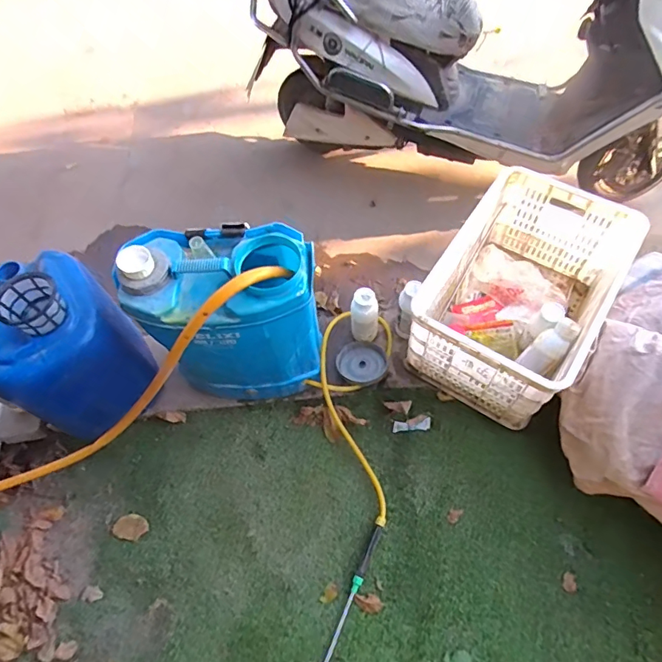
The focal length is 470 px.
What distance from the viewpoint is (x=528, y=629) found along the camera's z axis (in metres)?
1.007

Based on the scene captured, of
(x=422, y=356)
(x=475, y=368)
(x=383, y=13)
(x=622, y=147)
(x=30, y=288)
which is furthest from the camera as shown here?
(x=622, y=147)

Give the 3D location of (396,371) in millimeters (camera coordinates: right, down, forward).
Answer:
(178, 112, 1278)

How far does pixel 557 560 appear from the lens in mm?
1055

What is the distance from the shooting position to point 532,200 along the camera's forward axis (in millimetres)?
1264

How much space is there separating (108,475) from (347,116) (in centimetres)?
162.9

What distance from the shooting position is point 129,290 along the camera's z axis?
878 mm

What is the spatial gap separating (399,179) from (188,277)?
1.607 meters

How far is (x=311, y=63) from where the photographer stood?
1.822 m

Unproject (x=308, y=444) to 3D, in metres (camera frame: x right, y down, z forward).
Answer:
(-0.058, 0.296, 1.221)

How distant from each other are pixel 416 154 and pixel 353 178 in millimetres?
316

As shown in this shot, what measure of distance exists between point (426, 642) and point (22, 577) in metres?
0.980

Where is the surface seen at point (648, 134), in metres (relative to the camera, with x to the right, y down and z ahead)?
(1.192, -0.738, 1.763)

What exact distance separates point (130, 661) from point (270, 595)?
0.350m

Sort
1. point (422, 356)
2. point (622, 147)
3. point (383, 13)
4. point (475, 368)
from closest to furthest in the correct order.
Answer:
1. point (475, 368)
2. point (422, 356)
3. point (383, 13)
4. point (622, 147)

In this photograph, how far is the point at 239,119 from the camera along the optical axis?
2.607m

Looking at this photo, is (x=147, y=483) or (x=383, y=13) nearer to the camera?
(x=147, y=483)

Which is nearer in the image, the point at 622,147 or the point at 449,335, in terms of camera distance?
the point at 449,335

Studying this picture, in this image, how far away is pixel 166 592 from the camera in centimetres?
110.9

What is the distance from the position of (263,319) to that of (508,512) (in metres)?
0.741

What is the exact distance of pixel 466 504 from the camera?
3.717ft

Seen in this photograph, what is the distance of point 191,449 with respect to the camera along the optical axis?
48.56 inches

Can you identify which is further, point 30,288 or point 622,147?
point 622,147
